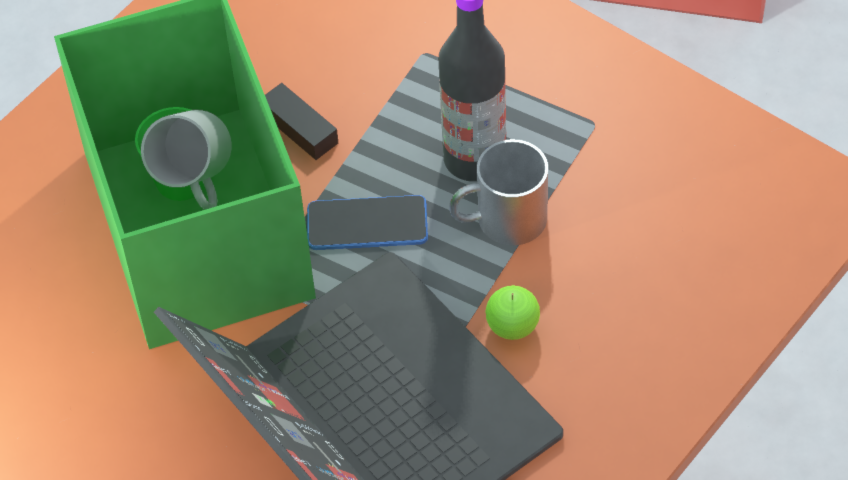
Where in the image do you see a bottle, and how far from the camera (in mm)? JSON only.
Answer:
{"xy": [471, 91], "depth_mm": 2592}

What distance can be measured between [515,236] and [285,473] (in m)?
0.395

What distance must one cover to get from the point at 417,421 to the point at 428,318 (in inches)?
5.37

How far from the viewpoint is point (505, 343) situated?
2.602 meters

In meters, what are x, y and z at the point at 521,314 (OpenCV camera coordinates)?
(0.109, 0.083, 2.563)

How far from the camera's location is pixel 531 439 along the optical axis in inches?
98.98

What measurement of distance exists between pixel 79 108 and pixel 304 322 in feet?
1.152

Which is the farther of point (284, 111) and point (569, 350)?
point (284, 111)

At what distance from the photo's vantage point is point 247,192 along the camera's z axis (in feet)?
8.966

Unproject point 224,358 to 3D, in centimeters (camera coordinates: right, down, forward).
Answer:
(-21.4, 12.7, 246.1)

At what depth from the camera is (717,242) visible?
267.1 cm

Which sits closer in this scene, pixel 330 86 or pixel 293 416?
pixel 293 416

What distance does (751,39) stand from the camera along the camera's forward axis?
3.889 meters

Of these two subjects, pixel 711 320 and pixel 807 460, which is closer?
pixel 711 320

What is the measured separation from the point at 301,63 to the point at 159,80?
0.213 meters

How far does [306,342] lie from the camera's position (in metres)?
2.596

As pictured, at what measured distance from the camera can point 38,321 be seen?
2.644 metres

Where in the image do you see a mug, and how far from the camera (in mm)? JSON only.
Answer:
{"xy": [508, 193], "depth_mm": 2716}

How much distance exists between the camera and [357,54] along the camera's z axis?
2.854 m
